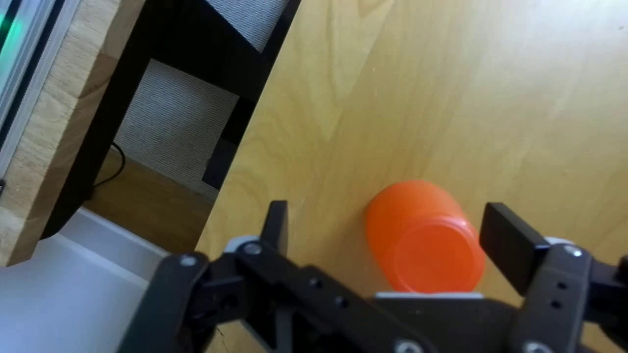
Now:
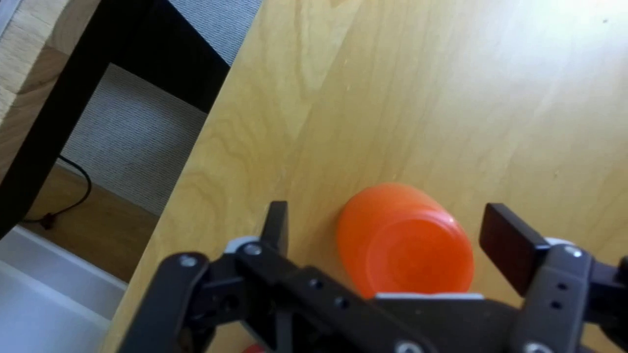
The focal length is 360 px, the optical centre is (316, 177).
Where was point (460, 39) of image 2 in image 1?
[481, 47]
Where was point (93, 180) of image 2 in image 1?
[127, 154]
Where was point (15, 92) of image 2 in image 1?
[77, 96]
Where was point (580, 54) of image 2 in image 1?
[595, 59]
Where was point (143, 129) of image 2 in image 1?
[170, 105]
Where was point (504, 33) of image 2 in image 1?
[523, 40]
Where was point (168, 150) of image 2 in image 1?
[194, 125]
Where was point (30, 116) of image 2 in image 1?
[89, 116]
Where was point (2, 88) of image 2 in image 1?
[66, 93]
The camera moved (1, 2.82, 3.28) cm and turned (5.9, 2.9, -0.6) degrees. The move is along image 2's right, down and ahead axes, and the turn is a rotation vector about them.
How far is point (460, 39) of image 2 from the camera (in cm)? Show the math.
Match in image 1: (481, 47)
Lens distortion: small
Corrected for the turn = (481, 47) rotated by (-5.9, -2.9, 0.6) degrees = (456, 91)
Parallax in y = 91 - 39 = 52 px
Pixels from centre = 91 - 177 = -86 px
Depth = (focal length * move down - pixels from centre * move ahead) / parallax = (360 * 2.82 - (-86) * 3.28) / 52 = (1015.2 - (-282.08)) / 52 = 1297.28 / 52 = 24.9 cm
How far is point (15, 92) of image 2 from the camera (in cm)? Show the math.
Match in image 1: (77, 96)
Lens distortion: small
Corrected for the turn = (77, 96) rotated by (-5.9, -2.9, 0.6) degrees = (55, 129)
Parallax in x = 55 - 15 = 40 px
Pixels from centre = 55 - 316 = -261 px
Depth = (focal length * move right - pixels from centre * move ahead) / parallax = (360 * 1 - (-261) * 3.28) / 40 = (360 - (-856.08)) / 40 = 1216.08 / 40 = 30.4 cm
